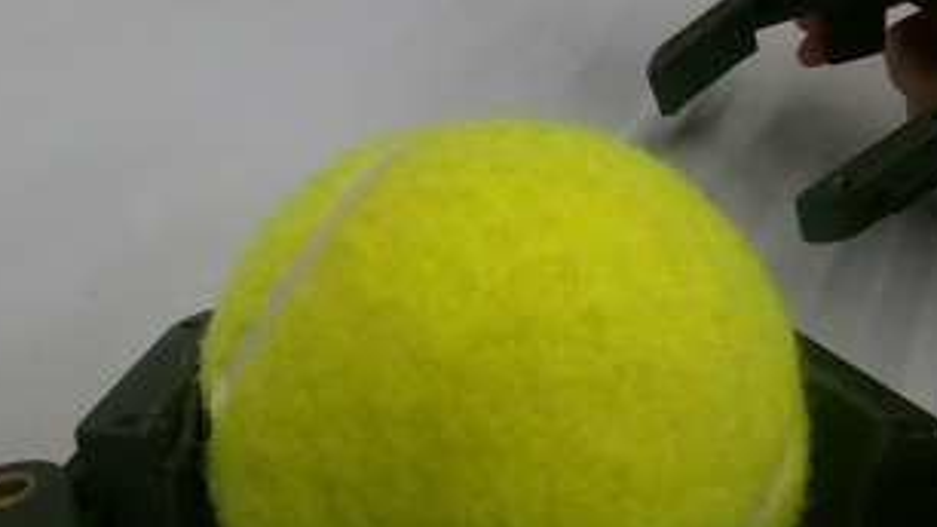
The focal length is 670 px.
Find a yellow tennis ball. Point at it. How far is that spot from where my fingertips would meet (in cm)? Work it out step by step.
Where the fingertips would meet: pixel (464, 378), depth ≈ 11.2 cm
Yellow tennis ball: pixel (500, 378), depth ≈ 5.8 cm
Ahead = object depth − fingertip depth = 5.8 − 11.2 = -5.4 cm
Right of the fingertips ≈ -0.2 cm
Down from the fingertips ≈ -0.3 cm
Distance = √(ahead² + right² + down²) = √((-5.4)² + (-0.2)² + (-0.3)²) = 5.4 cm
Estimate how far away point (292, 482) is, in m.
0.064
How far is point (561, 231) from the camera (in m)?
0.061
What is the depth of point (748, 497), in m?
0.062
